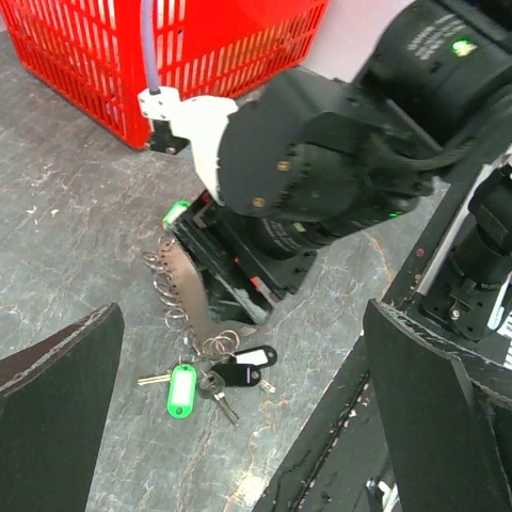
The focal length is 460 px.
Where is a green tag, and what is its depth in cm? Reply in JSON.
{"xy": [184, 381], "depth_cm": 41.2}
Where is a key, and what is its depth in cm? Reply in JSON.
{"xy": [212, 383], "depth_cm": 42.1}
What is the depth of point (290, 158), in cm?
20.3
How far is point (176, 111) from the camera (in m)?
0.300
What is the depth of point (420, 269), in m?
0.549
